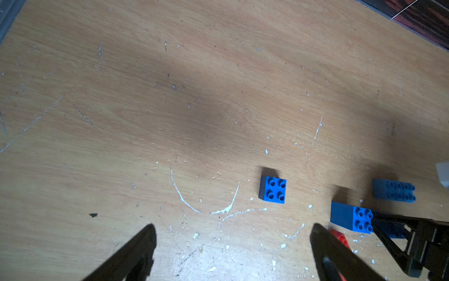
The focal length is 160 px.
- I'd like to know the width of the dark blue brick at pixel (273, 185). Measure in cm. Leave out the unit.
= 3.7
